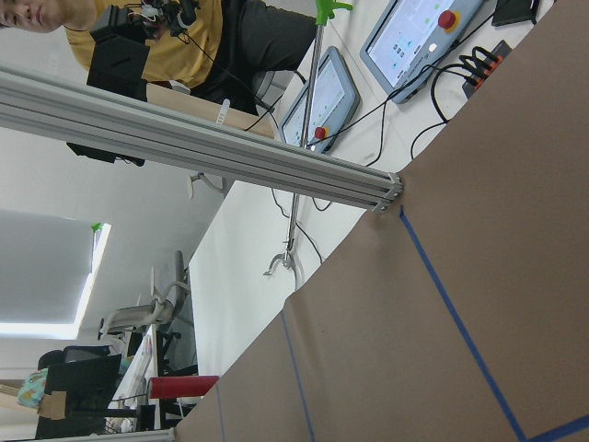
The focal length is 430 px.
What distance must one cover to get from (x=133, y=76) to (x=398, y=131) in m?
0.696

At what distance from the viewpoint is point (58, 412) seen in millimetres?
1997

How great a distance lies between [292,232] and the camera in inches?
44.01

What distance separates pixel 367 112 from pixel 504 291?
52.7 cm

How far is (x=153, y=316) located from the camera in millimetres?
2911

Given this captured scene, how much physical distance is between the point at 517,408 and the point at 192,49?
1455 mm

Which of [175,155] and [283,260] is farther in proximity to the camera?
[283,260]

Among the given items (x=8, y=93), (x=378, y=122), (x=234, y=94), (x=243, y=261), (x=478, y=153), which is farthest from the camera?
(x=234, y=94)

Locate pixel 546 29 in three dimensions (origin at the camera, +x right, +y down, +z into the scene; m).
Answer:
(0.303, -0.231, 0.513)

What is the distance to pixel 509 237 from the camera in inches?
20.23

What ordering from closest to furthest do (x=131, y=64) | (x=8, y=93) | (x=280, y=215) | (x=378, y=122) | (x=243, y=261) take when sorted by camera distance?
(x=8, y=93) → (x=378, y=122) → (x=131, y=64) → (x=280, y=215) → (x=243, y=261)

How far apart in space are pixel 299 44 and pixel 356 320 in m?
0.998

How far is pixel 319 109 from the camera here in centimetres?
108.0

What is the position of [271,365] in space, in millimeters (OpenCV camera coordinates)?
(-53, 324, 948)

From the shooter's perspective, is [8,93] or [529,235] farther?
[529,235]

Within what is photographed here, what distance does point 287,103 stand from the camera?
1266 mm

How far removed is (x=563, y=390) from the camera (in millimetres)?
437

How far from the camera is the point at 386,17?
902 mm

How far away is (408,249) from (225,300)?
0.954 m

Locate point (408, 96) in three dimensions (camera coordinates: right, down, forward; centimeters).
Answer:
(21.9, -24.0, 82.7)

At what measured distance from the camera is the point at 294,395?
85.5cm

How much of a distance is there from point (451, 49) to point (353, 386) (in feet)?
2.008

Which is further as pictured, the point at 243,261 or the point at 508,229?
the point at 243,261
